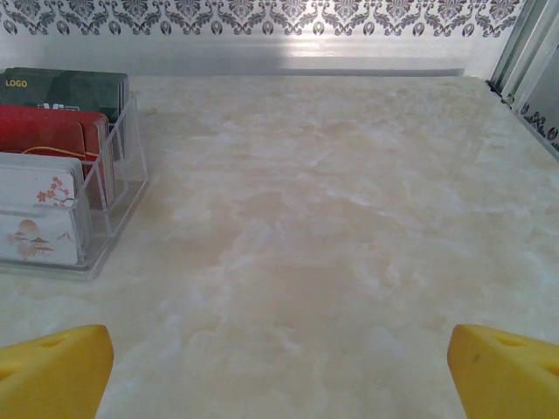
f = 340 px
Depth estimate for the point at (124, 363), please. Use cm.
17.2 cm
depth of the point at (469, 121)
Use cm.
34.0 cm
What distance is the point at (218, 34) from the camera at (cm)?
40.4 cm
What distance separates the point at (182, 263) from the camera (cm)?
21.6 cm
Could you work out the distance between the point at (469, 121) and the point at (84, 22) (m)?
0.436 m
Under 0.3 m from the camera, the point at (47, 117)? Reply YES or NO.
YES
